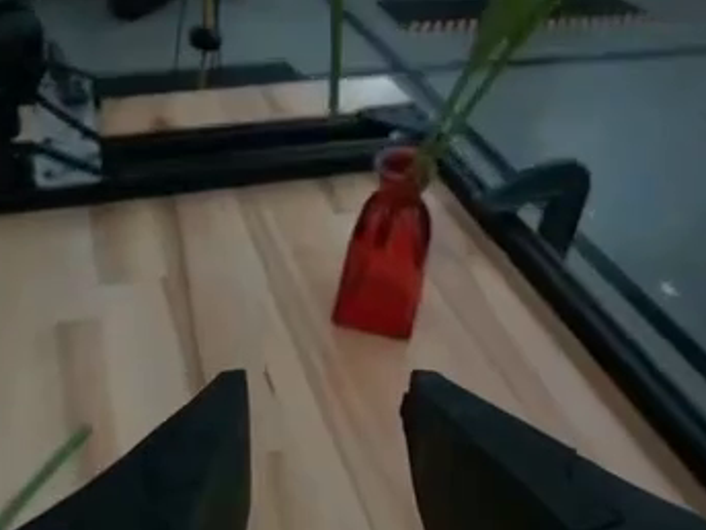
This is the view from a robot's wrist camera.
does the camera sit more than 3 m from the spot at pixel (x=633, y=290)
(yes/no) no
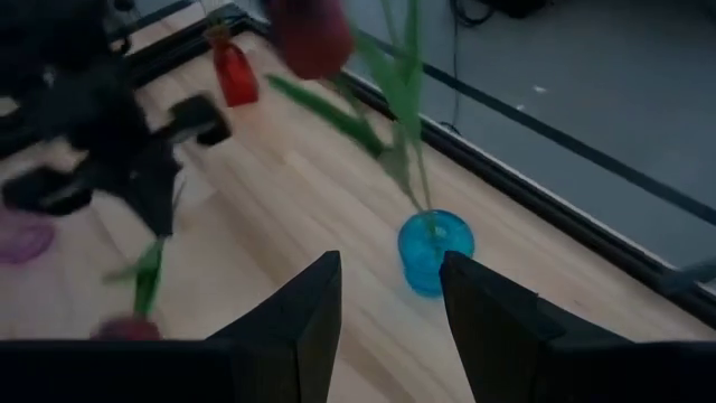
does the camera sit more than 0.067 m from the spot at pixel (x=458, y=328)
(yes/no) yes
